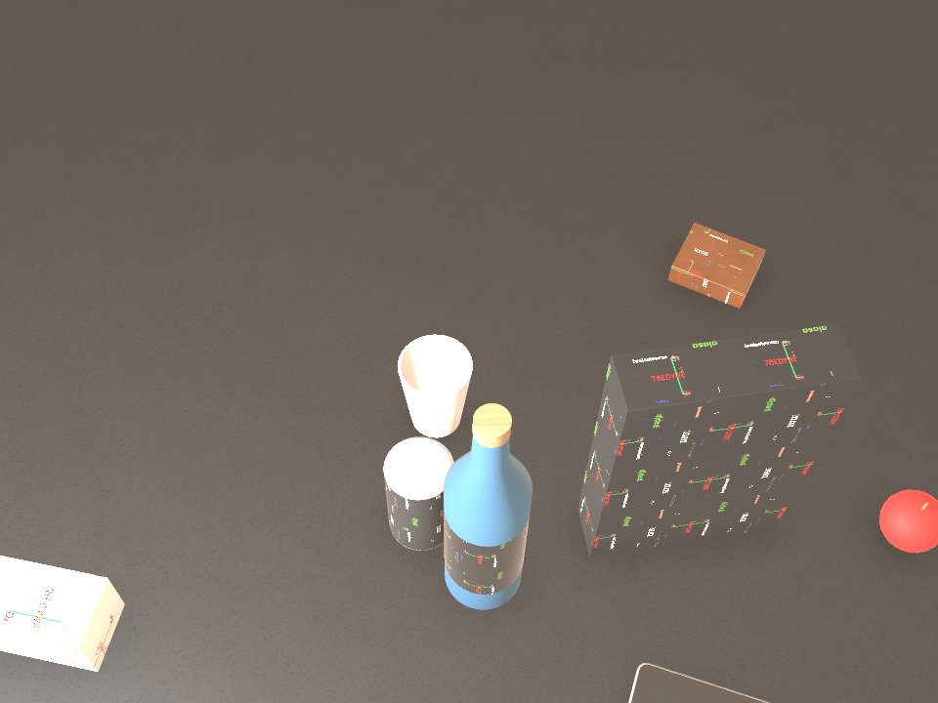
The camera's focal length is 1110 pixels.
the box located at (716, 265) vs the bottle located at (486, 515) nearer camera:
the bottle
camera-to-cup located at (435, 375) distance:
118.6 cm
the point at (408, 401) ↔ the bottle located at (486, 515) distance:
24.8 cm
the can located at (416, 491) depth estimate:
101.7 cm
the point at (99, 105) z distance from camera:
145.8 cm
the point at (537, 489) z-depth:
115.6 cm
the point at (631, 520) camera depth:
105.5 cm
